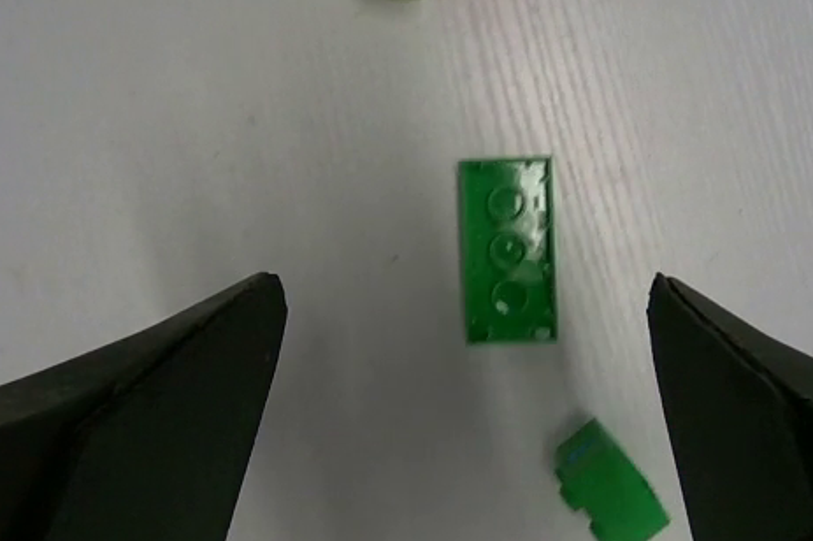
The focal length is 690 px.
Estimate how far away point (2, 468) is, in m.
0.065
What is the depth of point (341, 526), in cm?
25.0
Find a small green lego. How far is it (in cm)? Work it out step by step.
Pixel: (604, 485)
Opposite edges: (582, 510), (636, 467)
Span in pixels = √((636 - 582)² + (510 - 467)²) = 69 px
Physical span ≈ 2.2 cm
Distance from the camera = focal length × physical span / span in pixels = 690 × 2.2 / 69 = 22.0 cm
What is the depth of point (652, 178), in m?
0.249
